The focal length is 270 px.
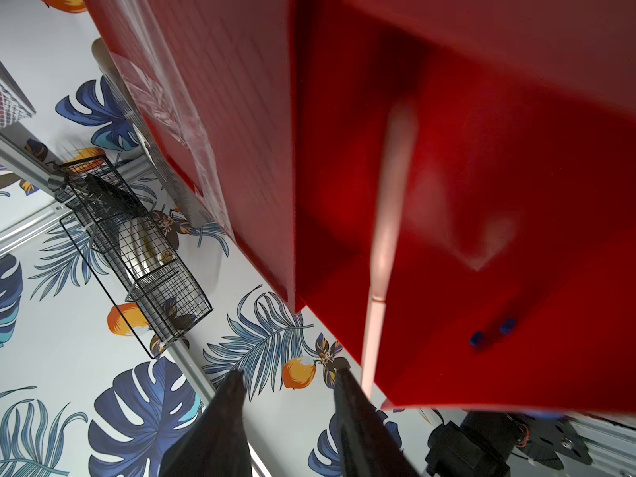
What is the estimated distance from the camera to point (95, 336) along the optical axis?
52.8cm

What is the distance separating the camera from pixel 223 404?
7.2 centimetres

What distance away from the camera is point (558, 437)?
0.399 meters

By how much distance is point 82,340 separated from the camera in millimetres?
519

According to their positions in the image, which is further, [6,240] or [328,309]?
[6,240]

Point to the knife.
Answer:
(387,231)

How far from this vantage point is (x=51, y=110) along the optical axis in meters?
0.383

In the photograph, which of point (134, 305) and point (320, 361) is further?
point (320, 361)

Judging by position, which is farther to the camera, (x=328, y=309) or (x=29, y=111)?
(x=29, y=111)

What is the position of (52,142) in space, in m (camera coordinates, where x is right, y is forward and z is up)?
(-0.472, 0.423, 0.159)

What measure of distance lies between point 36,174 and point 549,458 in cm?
92.2

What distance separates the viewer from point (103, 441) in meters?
0.498

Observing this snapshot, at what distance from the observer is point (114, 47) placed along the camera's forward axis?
188 millimetres

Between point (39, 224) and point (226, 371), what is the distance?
512mm

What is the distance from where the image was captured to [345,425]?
0.253 ft

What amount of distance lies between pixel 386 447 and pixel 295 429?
0.680 meters

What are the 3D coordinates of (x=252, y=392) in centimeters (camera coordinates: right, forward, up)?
(-15.7, 61.6, -33.5)

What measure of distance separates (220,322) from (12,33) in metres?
0.561
